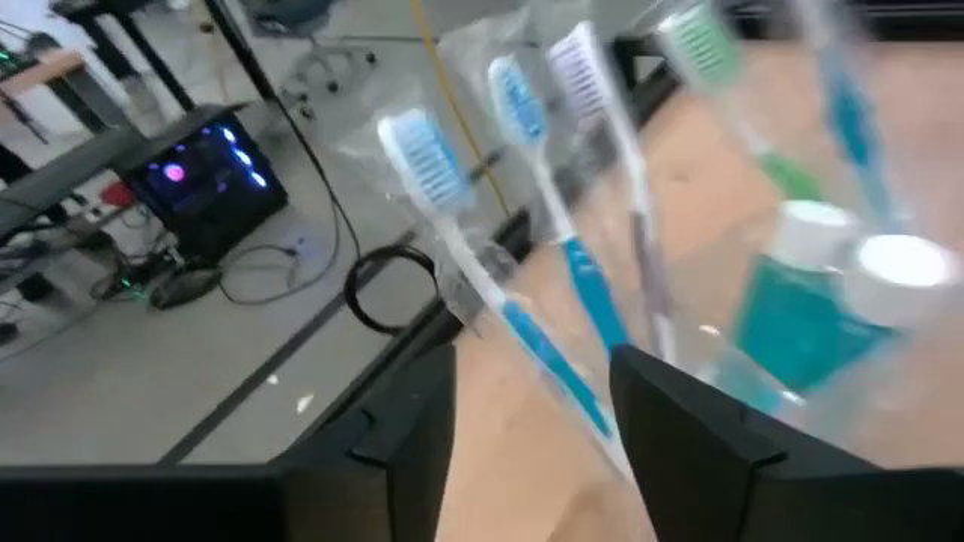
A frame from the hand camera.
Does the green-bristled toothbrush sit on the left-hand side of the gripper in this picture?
No.
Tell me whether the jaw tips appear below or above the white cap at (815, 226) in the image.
Below.
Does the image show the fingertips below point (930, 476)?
No.
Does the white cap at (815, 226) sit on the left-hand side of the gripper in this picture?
No.
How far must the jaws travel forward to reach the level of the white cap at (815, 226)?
Roughly 0.065 m.
